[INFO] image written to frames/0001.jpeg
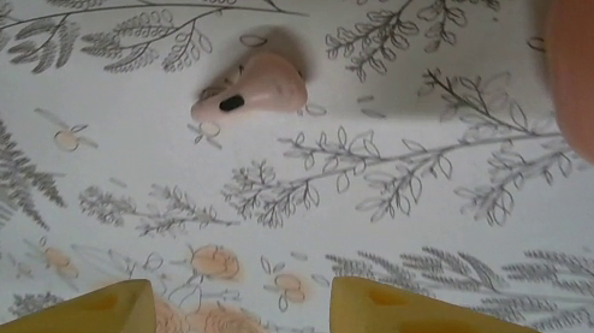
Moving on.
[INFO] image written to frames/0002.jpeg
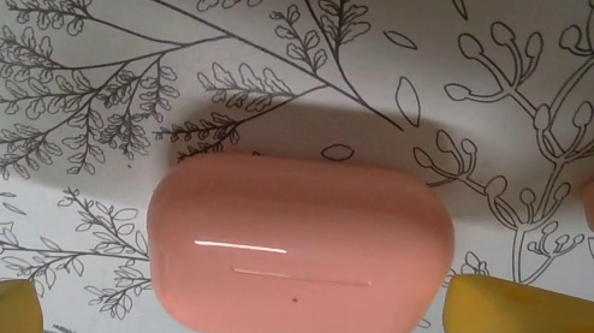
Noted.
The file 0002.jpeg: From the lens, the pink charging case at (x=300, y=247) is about 8.3 cm away.
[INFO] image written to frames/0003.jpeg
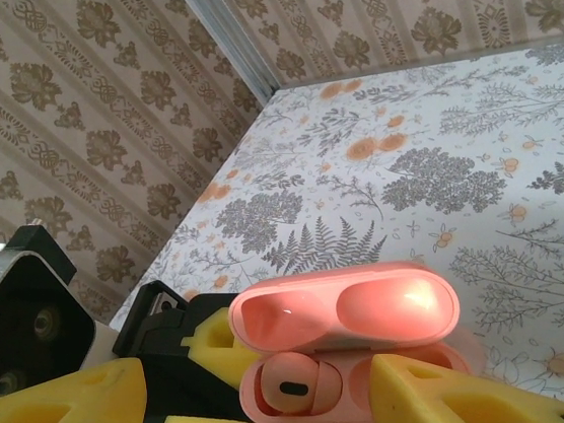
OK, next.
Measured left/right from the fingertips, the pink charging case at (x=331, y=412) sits 1.8 cm right.
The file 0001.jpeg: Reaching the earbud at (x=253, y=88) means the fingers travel 0.3 cm right, 3.3 cm up and 3.0 cm forward.
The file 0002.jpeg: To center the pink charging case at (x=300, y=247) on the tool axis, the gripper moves 1.0 cm right and 1.6 cm up.
